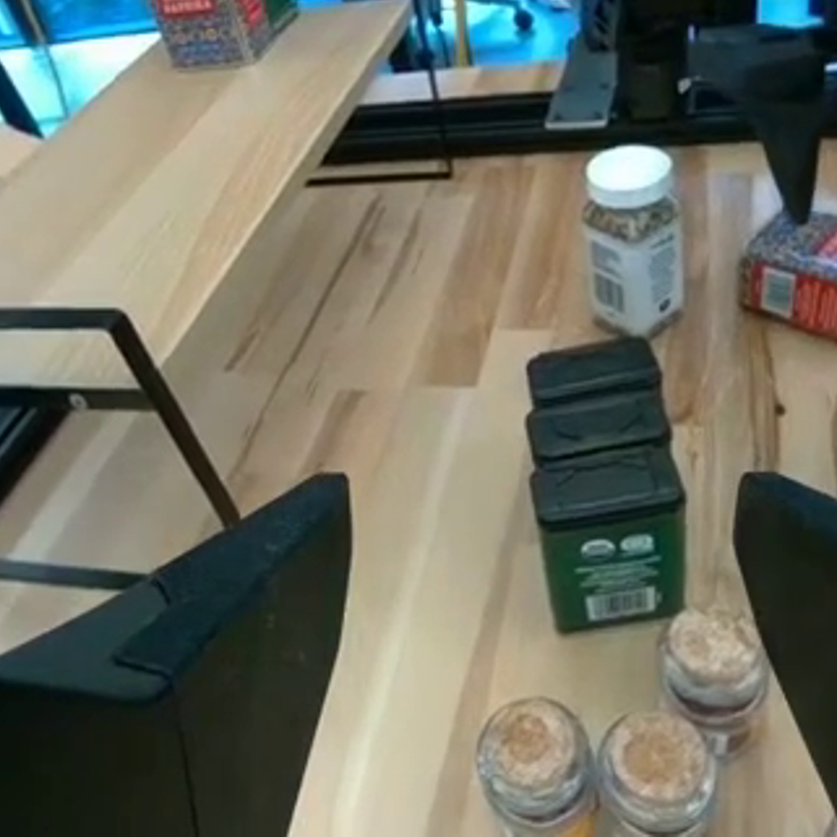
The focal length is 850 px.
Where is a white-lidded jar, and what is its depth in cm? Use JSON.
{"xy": [632, 215], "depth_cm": 45.3}
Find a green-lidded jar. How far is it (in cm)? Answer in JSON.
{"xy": [608, 496], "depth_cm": 32.4}
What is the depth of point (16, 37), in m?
3.360
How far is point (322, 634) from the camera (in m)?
0.091
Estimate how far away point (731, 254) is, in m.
0.554
